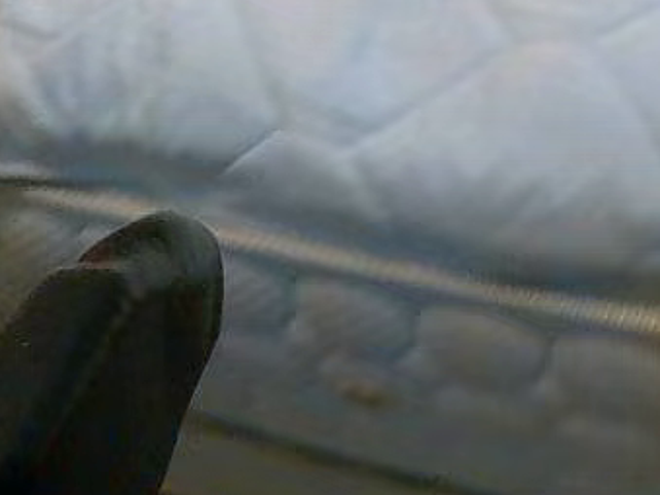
Checking: how far is the surface at 246,289 from my camera right now, in m?
0.428
Could you tell me how far apart the surface at 460,406 and the surface at 219,14 really are, in m?
0.240
Any idea how far the surface at 240,254 is from the surface at 246,289, in m?
0.024
Say how far the surface at 41,139 is from the surface at 100,24. Measure in m.
0.069
Ranking the surface at 306,147 and the surface at 41,139 by distance from the camera, which comes out farther?
surface at 41,139
Quick one: depth of the surface at 219,14, in m?
0.409
